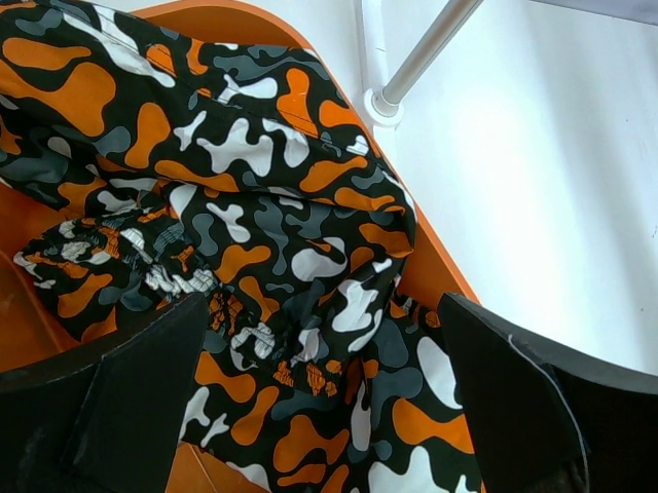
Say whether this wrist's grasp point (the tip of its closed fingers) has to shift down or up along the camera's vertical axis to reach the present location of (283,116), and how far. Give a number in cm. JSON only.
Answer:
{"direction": "up", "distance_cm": 10.2}

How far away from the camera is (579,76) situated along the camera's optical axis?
63.8 centimetres

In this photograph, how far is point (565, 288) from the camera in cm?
51.8

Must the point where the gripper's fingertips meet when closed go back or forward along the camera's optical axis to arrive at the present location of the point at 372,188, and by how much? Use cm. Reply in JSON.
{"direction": "forward", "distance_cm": 11.3}

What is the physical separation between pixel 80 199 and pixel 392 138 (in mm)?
335

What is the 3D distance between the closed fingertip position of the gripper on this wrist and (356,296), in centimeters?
14.1

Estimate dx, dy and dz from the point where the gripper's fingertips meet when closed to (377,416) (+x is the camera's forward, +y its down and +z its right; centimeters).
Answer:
(11.2, 9.0, 3.3)

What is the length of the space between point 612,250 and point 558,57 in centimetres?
32.2

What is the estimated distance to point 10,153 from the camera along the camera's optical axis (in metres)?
0.257

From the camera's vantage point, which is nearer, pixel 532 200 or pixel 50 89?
pixel 50 89

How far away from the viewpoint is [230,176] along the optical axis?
0.898 ft

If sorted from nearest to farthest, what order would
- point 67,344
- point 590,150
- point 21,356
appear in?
point 21,356 → point 67,344 → point 590,150

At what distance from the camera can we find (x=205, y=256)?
1.008 ft

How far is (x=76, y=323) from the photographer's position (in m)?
0.314

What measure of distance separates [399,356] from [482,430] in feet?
0.551

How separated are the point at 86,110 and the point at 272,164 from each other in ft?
0.386

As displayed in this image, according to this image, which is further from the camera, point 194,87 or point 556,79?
point 556,79

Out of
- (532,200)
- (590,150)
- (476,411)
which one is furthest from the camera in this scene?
(590,150)

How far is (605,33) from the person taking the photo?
68.8cm

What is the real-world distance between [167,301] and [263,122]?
166 mm

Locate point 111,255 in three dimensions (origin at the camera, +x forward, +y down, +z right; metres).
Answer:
(0.274, 0.003, -0.151)

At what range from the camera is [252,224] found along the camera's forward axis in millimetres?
308

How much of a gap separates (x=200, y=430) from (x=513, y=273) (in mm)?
397

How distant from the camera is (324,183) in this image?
0.865 ft

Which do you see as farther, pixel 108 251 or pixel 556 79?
pixel 556 79

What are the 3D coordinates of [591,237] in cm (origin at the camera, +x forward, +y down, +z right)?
(55.4, -1.7, 36.4)

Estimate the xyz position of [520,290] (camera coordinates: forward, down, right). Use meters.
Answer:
(0.498, 0.050, 0.237)
